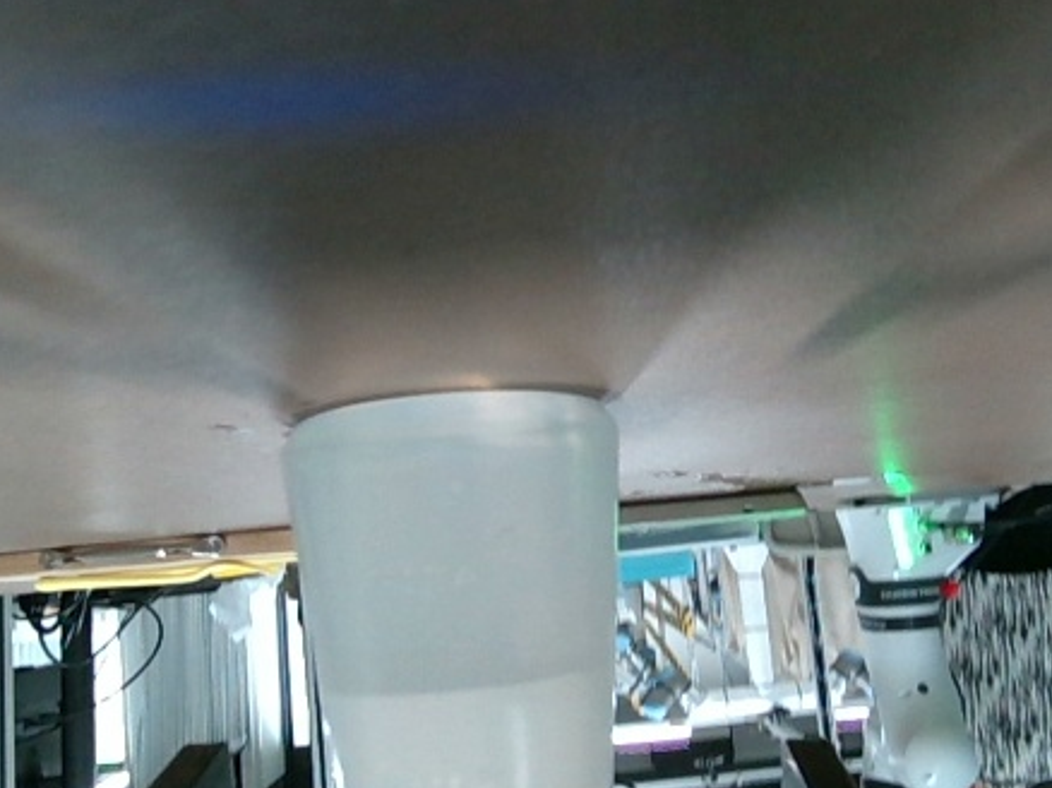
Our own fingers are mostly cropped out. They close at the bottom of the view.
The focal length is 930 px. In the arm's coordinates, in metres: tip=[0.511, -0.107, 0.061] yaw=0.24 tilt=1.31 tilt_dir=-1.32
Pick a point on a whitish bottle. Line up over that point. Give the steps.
Whitish bottle: pixel (459, 695)
Where the gripper would land: (501, 606)
Offset right in the image ≈ -0.009 m
Offset up in the image ≈ -0.003 m
Image right, in the arm's axes = (cos(yaw), sin(yaw)) = (cos(0.24), sin(0.24)) = (0.971, 0.238)
Image up, in the arm's axes = (-sin(yaw), cos(yaw)) = (-0.238, 0.971)
Move = offset right × image right + offset up × image up = -0.009 × (0.971, 0.238) + (-0.003) × (-0.238, 0.971) = (-0.008, -0.005) m
Target = tip + move = (0.511, -0.107) + (-0.008, -0.005) = (0.503, -0.112) m
Length of the move = √((-0.008)² + (-0.005)²) = 0.009 m
Already lined up (within 0.02 m)? 0.009 < 0.02, so yes
